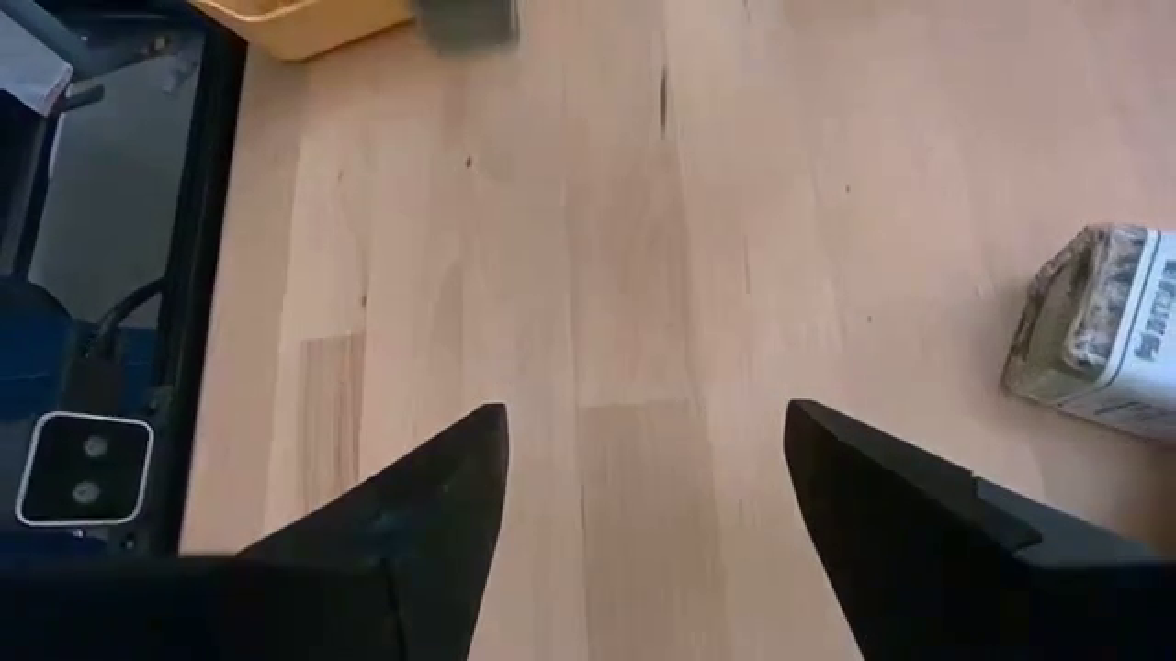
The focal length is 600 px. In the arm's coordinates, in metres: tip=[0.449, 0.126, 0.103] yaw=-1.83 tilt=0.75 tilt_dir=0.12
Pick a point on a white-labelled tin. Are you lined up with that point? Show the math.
White-labelled tin: pixel (1103, 331)
Where the gripper would land if lowered vertically: (714, 476)
Gap right in the picture ≈ 0.099 m
Gap up in the picture ≈ 0.028 m
Picture right, in the arm's axes = (cos(yaw), sin(yaw)) = (cos(-1.83), sin(-1.83)) = (-0.256, -0.967)
Picture up, in the arm's axes = (-sin(yaw), cos(yaw)) = (0.967, -0.256)
Move = gap right × picture right + gap up × picture up = 0.099 × (-0.256, -0.967) + 0.028 × (0.967, -0.256) = (0.002, -0.103) m
Target = tip + move = (0.449, 0.126) + (0.002, -0.103) = (0.451, 0.023) m
Length of the move = √(0.002² + (-0.103)²) = 0.103 m
Lined up (within 0.02 m)? 0.103 ≥ 0.02, so no
